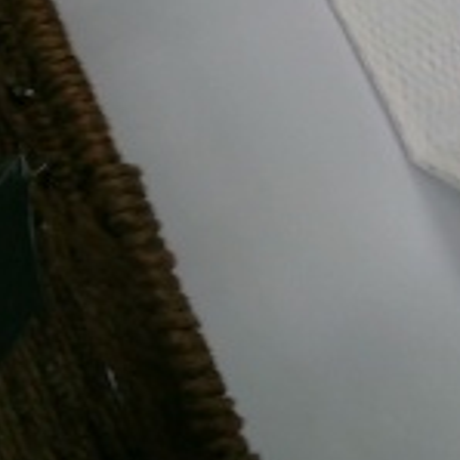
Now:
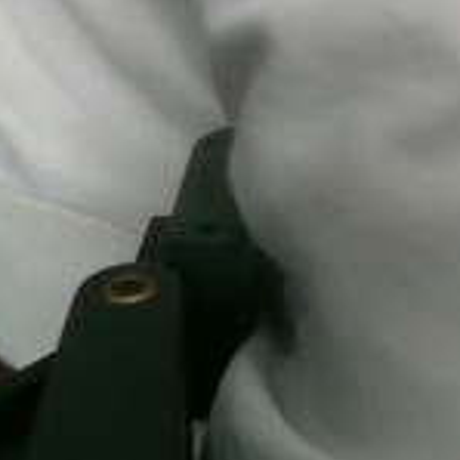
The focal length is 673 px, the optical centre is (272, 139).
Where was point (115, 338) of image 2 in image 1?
on the gripper
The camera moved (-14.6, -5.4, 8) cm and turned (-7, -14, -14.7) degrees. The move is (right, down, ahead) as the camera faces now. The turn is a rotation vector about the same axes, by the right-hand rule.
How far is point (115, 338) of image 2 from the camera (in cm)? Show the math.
In image 1: it moves with the camera, so can't triangulate
Depth ≈ 6.7 cm
